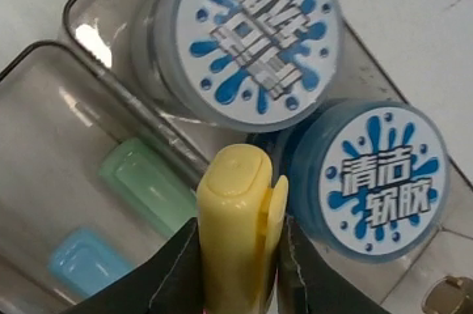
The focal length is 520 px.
Input: What's the lateral misalignment of the green highlighter at (134, 170) relative to the jaws?
Output: Left 47mm
Input: Tell me the along-axis distance from the gripper's tips to the green highlighter at (134, 170).
Output: 52mm
